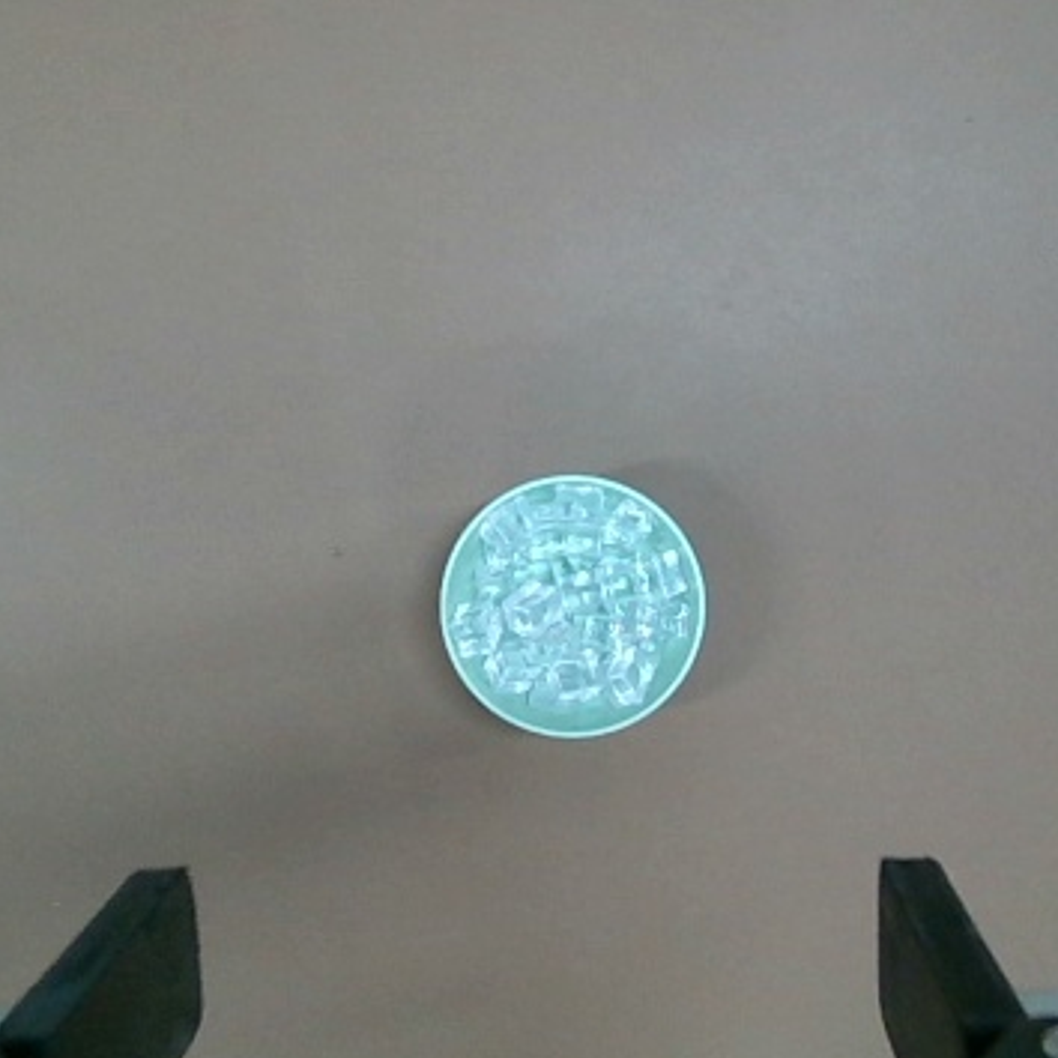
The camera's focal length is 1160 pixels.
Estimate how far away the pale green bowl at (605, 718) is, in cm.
59.7
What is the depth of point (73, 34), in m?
0.625
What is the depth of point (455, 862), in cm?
64.7
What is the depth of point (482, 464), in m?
0.637
